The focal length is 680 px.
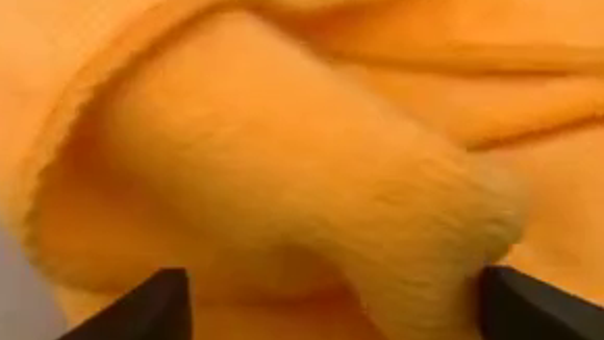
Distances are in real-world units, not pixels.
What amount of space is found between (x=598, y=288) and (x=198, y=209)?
7.5 cm

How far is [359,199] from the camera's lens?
0.299 feet

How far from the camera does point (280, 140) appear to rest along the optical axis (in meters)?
0.093

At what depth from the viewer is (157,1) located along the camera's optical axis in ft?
0.315

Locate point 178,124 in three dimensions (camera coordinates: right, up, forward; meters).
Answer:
(-0.017, 0.006, 0.094)

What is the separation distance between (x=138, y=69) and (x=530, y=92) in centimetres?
9.0

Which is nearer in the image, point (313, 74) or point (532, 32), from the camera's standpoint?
point (313, 74)

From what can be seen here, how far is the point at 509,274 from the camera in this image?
0.334ft

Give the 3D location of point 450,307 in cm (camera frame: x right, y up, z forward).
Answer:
(2.2, -2.0, 10.0)

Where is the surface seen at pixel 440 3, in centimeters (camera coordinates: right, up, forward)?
(3.2, 3.8, 15.9)

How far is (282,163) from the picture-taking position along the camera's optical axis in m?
0.093

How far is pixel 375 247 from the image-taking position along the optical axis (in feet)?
0.303

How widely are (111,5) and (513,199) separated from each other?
6.4cm

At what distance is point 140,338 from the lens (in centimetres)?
7.9

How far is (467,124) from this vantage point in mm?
145

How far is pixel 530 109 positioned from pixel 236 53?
0.245 feet

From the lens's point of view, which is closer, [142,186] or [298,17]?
[142,186]

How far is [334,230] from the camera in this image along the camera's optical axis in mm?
92

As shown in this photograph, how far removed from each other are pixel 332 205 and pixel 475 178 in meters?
0.020

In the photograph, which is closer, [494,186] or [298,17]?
[494,186]

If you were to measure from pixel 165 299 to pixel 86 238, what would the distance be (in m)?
0.019
